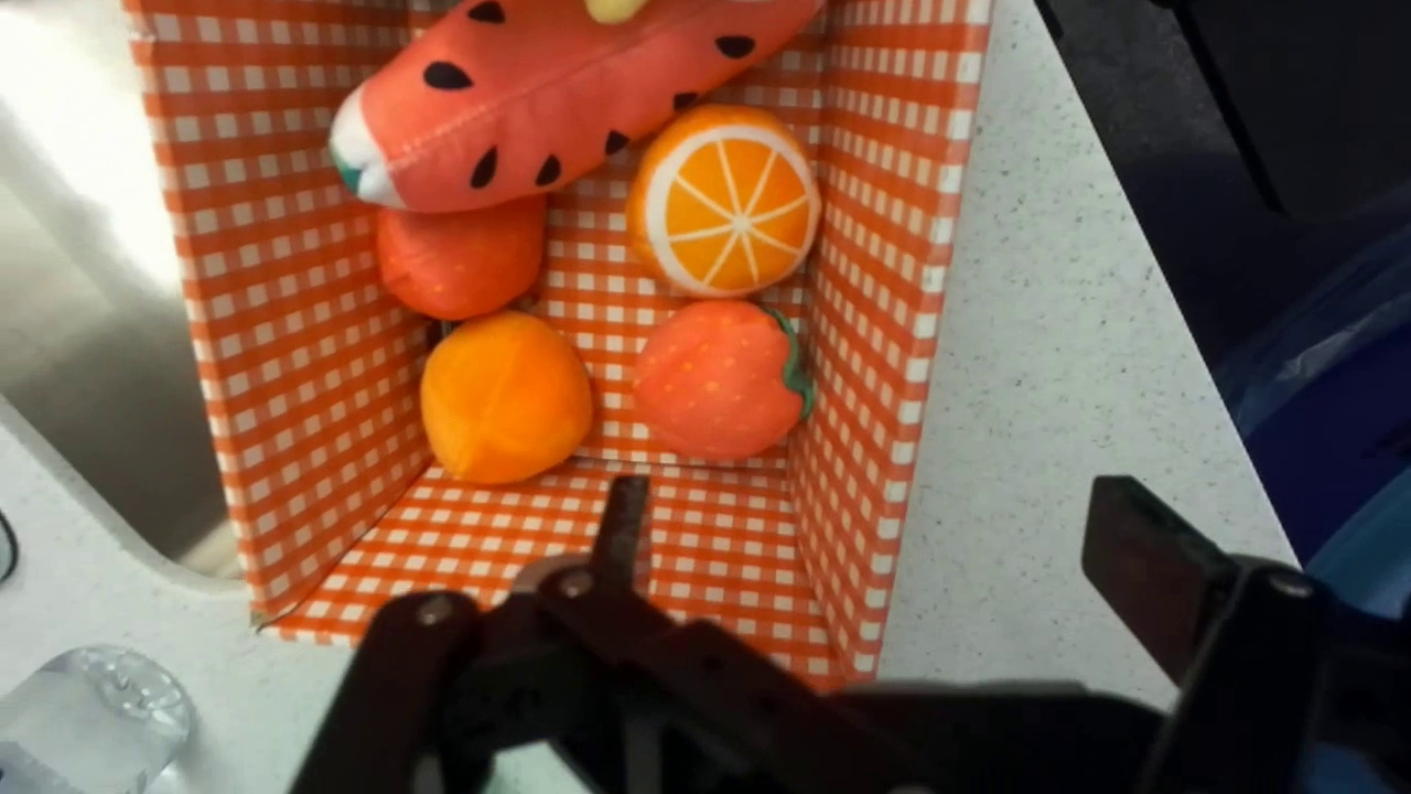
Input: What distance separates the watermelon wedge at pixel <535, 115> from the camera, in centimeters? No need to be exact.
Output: 21 centimeters
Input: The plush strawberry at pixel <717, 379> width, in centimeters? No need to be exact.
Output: 5 centimeters
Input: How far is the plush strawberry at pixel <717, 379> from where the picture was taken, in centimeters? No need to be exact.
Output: 24 centimeters
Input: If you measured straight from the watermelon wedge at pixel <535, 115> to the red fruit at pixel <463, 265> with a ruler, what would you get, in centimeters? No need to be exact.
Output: 6 centimeters
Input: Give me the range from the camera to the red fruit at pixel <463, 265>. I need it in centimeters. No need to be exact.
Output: 24 centimeters
